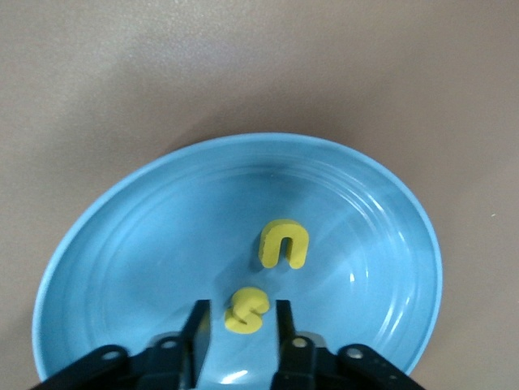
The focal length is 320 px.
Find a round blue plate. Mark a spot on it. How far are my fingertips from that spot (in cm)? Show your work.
Where the fingertips would meet: at (242, 317), depth ≈ 16.4 cm
Round blue plate: at (146, 236), depth ≈ 14.8 cm
Ahead = object depth - fingertip depth = 14.8 - 16.4 = -1.6 cm
Right of the fingertips ≈ -4.4 cm
Down from the fingertips ≈ -4.5 cm
Total distance = √(ahead² + right² + down²) = √((-1.6)² + (-4.4)² + (-4.5)²) = 6.5 cm
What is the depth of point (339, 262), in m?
0.173
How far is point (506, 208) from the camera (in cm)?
19.3
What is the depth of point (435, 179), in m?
0.177
